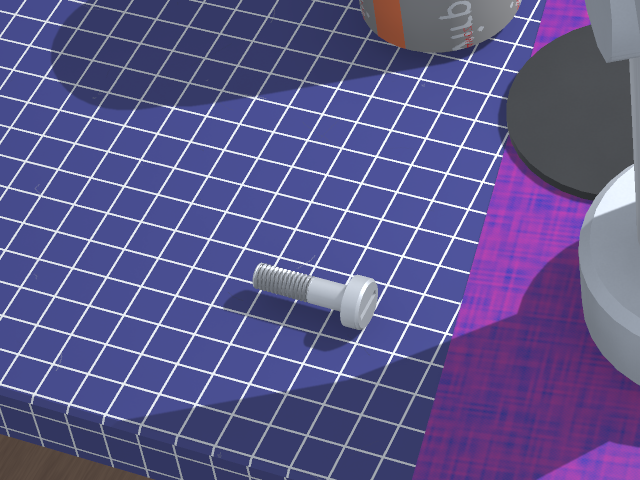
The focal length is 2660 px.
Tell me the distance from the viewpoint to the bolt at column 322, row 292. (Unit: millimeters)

~945 millimeters

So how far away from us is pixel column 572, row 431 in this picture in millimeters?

~907 millimeters

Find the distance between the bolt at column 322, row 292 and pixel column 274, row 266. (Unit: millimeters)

~23 millimeters

